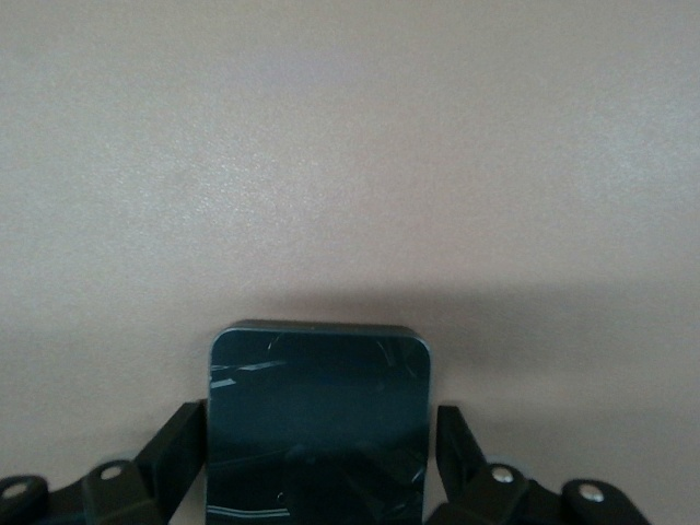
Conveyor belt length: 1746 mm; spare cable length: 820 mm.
the depth at point (300, 301)?
15.3 cm
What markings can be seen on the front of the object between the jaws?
It has several pale streaks and scratch-like lines across its shiny face.
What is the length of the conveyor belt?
The conveyor belt is 1746 mm long.
Quick check: how far is point (288, 197) from point (329, 216)?
1.6 cm
Please give distance of the phone near (319, 422) from point (300, 301).
4.2 cm
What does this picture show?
A dark, rounded rectangular object that looks like a phone sits between two black gripper jaws in front of a plain pale surface.
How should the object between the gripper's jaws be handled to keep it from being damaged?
Grip it gently by its side edges and avoid pressing on or dropping its flat face.
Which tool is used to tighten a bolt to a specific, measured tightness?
A torque wrench
